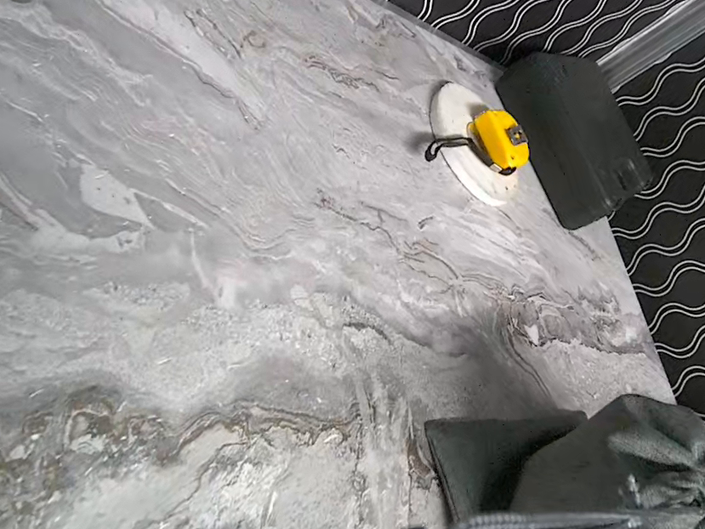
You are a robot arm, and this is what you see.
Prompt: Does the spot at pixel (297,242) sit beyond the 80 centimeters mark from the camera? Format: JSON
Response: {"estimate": false}

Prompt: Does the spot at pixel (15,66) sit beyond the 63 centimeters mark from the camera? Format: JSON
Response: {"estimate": false}

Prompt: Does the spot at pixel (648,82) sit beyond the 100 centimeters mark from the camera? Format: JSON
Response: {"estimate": false}

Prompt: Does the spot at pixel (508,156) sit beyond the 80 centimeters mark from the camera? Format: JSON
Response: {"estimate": false}

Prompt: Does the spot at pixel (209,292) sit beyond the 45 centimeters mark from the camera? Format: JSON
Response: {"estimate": false}

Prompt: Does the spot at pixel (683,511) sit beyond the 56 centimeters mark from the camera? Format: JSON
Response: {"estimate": false}

